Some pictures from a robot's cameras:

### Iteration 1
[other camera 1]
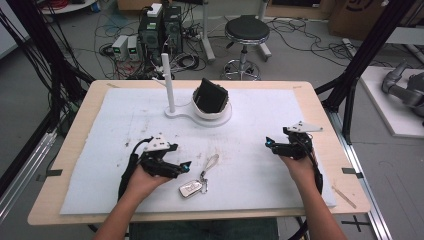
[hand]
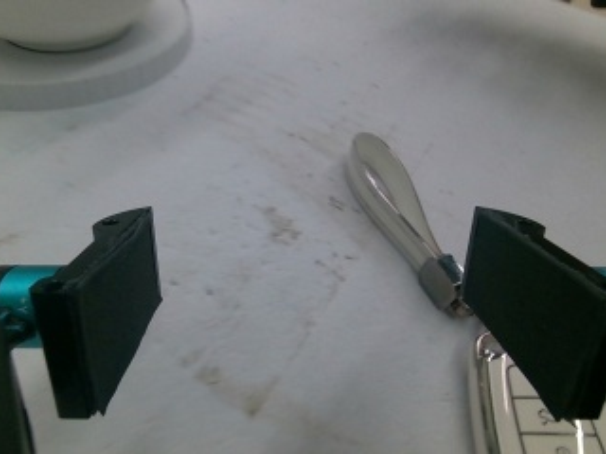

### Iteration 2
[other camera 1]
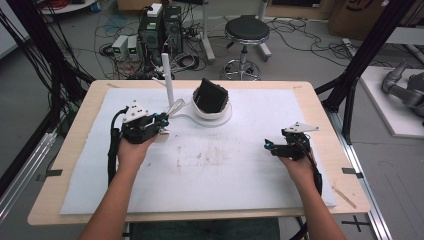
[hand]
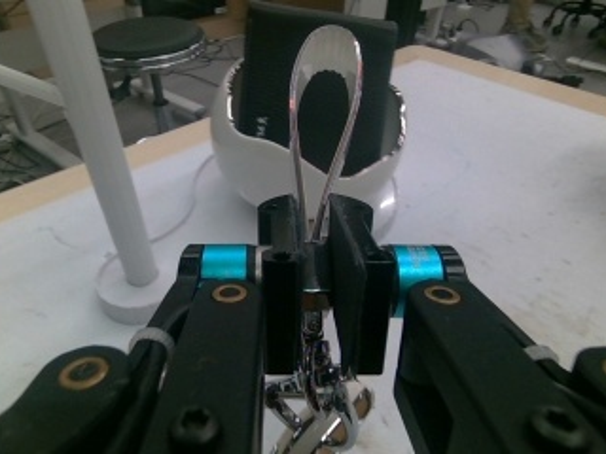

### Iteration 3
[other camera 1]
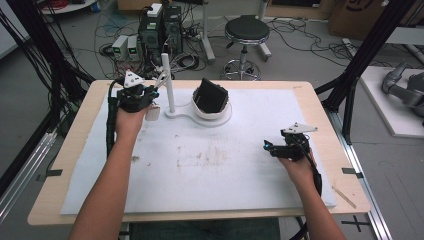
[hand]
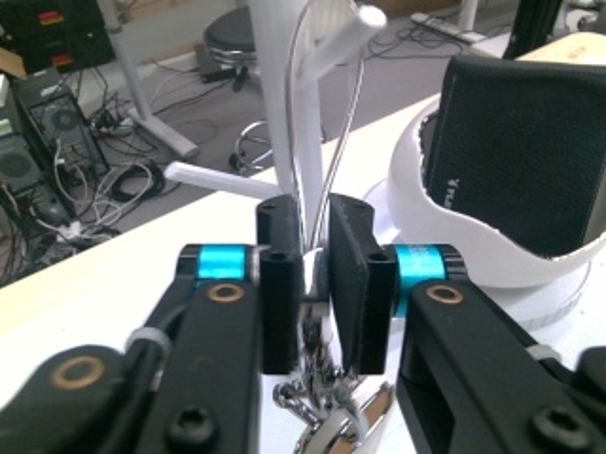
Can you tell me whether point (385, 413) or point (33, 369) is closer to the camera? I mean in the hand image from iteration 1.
point (33, 369)
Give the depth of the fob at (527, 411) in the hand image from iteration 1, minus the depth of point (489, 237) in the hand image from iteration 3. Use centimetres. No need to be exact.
-9
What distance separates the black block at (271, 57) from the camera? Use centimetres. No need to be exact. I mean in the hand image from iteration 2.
25
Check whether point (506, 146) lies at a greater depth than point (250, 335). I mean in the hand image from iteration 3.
yes
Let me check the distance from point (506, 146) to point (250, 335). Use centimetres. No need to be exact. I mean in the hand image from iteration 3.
23
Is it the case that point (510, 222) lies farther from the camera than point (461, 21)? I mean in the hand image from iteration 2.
no
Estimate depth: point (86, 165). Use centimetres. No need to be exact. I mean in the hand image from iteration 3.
150
